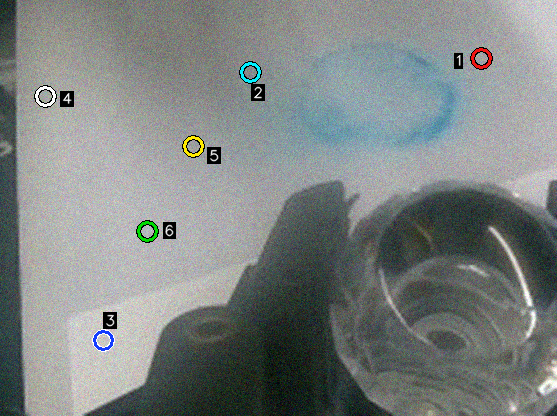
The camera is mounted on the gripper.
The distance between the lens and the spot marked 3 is 0.151 m.
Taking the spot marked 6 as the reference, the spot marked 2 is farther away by 0.029 m.
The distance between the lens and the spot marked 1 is 0.185 m.
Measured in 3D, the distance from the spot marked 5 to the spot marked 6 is 0.030 m.
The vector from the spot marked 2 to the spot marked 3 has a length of 0.094 m.
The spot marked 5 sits 0.182 m from the camera.
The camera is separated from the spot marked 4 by 0.203 m.
